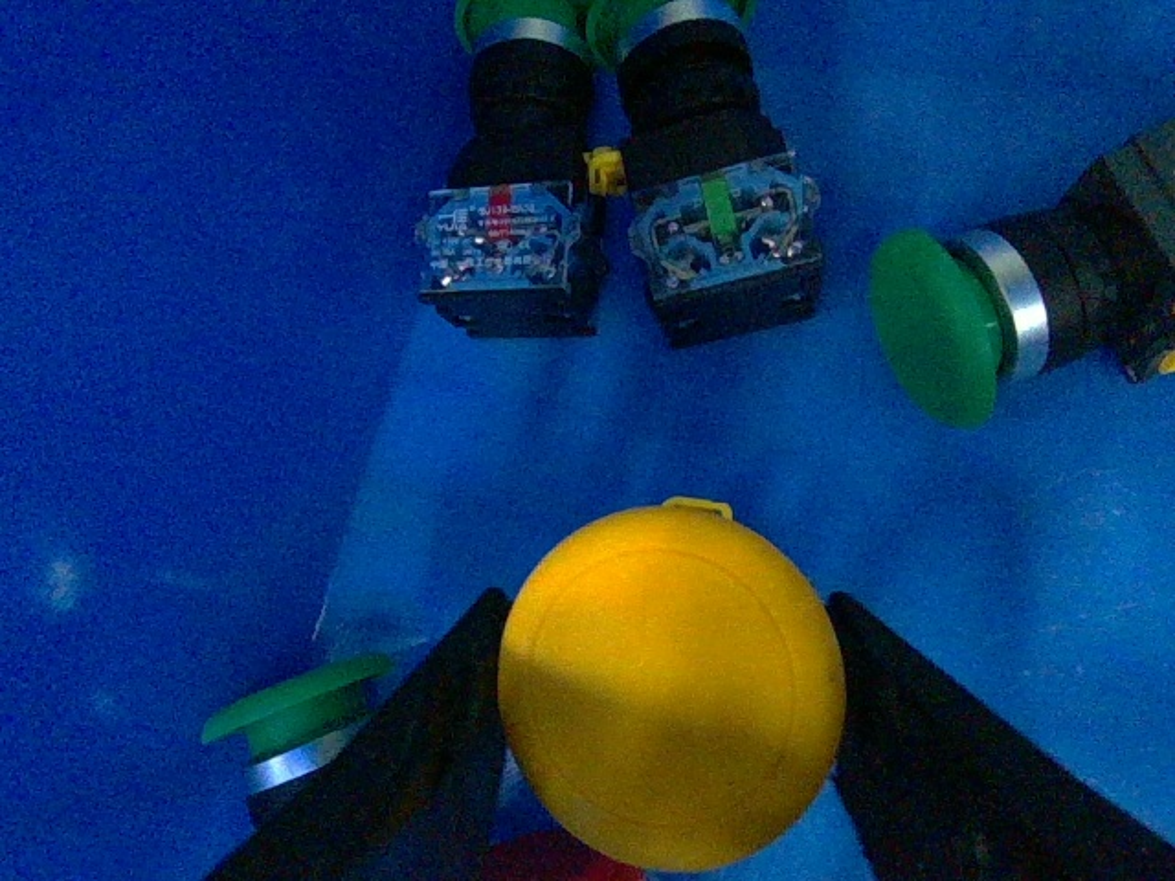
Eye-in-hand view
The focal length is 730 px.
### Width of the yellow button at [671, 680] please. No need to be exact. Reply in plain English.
Something like 38mm.

